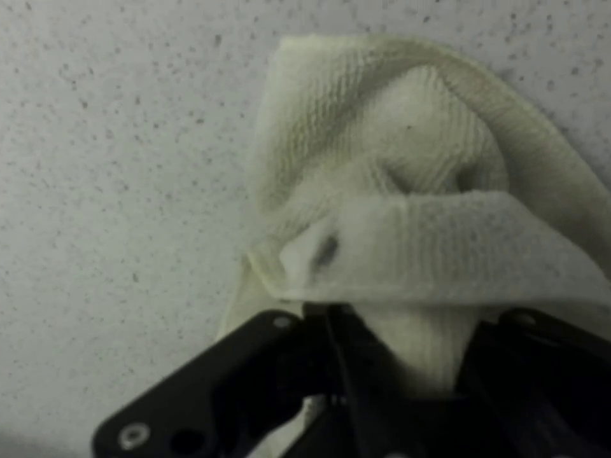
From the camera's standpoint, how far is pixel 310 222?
0.505 feet

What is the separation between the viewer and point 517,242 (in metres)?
0.126

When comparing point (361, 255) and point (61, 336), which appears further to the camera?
point (61, 336)

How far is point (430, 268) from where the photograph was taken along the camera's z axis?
0.120 m

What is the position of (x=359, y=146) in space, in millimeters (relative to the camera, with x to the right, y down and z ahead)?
(17, -26, 148)

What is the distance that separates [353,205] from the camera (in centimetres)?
13.4

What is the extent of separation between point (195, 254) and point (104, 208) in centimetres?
4.1

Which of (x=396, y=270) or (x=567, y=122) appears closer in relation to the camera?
(x=396, y=270)

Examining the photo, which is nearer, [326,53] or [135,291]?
[326,53]

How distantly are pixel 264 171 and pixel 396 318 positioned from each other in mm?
70

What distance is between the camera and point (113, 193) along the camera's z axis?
0.179m

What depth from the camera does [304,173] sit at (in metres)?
0.158

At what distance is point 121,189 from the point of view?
0.584 feet

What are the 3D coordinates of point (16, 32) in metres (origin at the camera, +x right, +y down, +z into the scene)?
(-0.097, -0.066, 0.152)

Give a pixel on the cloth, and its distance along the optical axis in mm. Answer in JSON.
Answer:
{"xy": [442, 247], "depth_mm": 121}

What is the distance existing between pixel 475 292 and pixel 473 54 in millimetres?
69

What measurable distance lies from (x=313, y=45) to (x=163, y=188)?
0.077 metres

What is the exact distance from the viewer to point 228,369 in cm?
9.9
